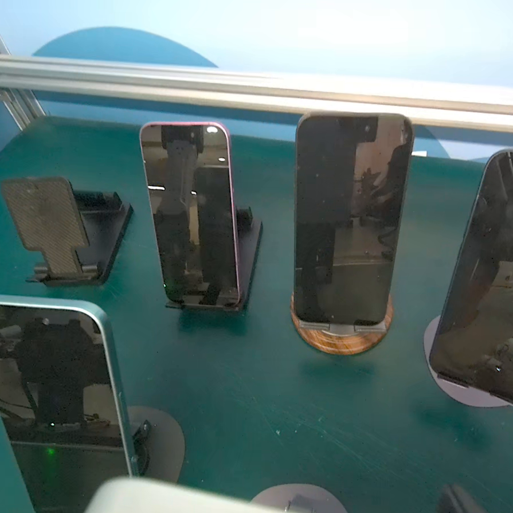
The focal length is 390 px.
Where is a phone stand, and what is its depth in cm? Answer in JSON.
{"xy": [71, 224], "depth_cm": 36.9}
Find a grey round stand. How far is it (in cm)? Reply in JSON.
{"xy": [304, 492], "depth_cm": 27.2}
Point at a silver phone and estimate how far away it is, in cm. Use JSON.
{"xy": [44, 344], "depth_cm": 18.7}
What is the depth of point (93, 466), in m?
0.214
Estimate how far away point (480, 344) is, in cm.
26.1
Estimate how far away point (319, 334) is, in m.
0.339
